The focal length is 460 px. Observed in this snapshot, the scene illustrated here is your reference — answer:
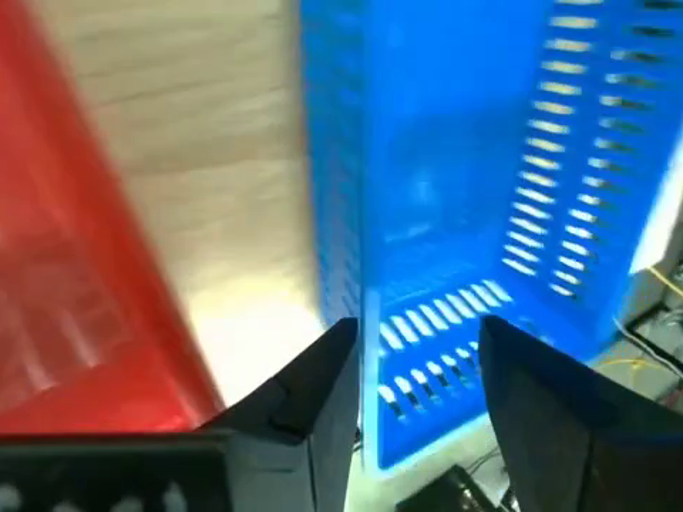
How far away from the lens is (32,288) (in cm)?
12.4

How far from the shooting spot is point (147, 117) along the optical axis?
0.379 ft

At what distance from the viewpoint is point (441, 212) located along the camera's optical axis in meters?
0.188

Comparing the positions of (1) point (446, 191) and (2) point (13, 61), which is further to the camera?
(1) point (446, 191)

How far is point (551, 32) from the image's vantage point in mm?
175

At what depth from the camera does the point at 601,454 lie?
55 millimetres

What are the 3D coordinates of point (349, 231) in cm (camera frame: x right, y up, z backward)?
(0.2, 0.6, -11.7)

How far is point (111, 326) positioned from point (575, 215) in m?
0.176

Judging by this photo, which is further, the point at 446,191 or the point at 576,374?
the point at 446,191

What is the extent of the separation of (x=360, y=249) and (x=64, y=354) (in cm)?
9.1

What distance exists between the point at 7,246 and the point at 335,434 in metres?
0.095

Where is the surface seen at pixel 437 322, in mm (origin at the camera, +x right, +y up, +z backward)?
(42, -28, -196)

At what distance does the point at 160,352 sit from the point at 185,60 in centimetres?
8.8

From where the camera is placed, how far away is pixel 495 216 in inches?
8.06

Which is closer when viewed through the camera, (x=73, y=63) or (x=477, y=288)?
(x=73, y=63)

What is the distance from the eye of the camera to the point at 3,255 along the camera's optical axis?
117mm

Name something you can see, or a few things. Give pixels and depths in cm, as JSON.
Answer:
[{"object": "blue basket", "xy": [485, 214], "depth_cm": 20.1}]

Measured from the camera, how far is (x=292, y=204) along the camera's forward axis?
0.146 meters
